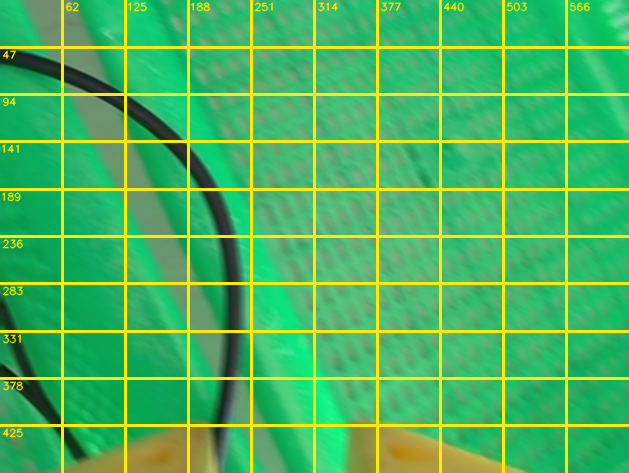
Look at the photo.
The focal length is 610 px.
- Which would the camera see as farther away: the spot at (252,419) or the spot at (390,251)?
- I'd go with the spot at (390,251).
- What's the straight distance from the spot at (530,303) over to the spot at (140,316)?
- Approximately 19.0 centimetres.
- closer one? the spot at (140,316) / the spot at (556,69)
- The closer one is the spot at (140,316).
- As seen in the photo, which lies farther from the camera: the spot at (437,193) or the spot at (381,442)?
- The spot at (437,193) sits farther back.
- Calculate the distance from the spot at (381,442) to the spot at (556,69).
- They're about 25.0 centimetres apart.
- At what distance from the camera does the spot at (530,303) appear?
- The depth is 26.1 centimetres.
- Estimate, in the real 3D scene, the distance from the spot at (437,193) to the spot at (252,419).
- Straight line: 15.5 centimetres.
